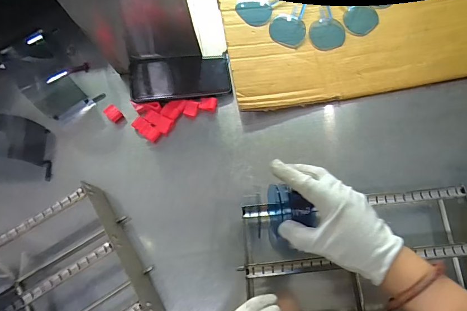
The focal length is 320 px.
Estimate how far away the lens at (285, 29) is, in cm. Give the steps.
Edges: (268, 31), (306, 31)
True size across the view ~ 6.7 cm
Size in pixels = 306 - 268 = 38 px
Depth = focal length * true size / size in pixels = 320 * 6.7 / 38 = 56.4 cm
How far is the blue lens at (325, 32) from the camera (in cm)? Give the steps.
Edges: (308, 34), (345, 34)
True size across the view ~ 6.8 cm
Size in pixels = 345 - 308 = 37 px
Depth = focal length * true size / size in pixels = 320 * 6.8 / 37 = 58.8 cm
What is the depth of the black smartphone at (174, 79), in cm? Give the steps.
Edges: (129, 82), (230, 74)
True size across the view ~ 17.1 cm
Size in pixels = sqrt((230 - 129)**2 + (82 - 74)**2) = 101 px
Depth = focal length * true size / size in pixels = 320 * 17.1 / 101 = 54.2 cm
